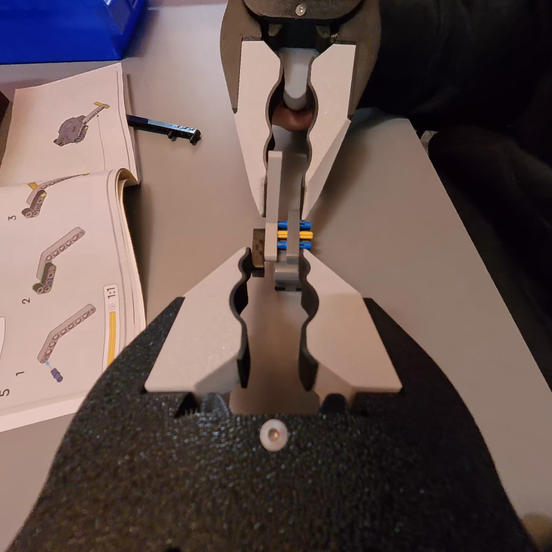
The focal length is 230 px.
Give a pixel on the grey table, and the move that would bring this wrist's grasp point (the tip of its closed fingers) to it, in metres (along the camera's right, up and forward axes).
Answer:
(373, 239), offset (0.081, 0.016, 0.041)

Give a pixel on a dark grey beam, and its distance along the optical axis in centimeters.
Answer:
(292,236), 14.8 centimeters

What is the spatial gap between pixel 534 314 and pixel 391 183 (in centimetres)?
14.8

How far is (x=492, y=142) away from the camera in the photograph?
8.24 inches

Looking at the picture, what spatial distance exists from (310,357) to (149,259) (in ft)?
0.55

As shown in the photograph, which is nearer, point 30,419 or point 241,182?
point 30,419

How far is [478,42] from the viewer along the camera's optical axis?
20.6 cm

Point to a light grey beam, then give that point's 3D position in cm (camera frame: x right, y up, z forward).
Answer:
(273,194), at (-0.2, 5.0, 14.2)

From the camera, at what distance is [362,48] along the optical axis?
0.14 metres

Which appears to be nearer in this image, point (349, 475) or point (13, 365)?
point (349, 475)

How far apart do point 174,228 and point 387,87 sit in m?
0.25

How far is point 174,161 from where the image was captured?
0.761 feet

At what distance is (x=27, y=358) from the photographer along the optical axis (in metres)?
0.16

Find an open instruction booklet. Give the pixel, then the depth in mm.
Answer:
(59, 239), 169 mm

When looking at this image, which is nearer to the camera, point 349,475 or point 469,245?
point 349,475

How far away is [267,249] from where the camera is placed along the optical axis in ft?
0.48

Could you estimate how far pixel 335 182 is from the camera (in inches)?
8.59

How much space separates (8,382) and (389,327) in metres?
0.23

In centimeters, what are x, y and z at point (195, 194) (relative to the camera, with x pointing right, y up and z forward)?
(-7.5, 7.6, 21.5)

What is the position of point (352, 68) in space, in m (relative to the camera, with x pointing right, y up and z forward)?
(0.045, 0.122, 0.136)

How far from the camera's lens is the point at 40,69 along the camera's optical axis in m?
0.30
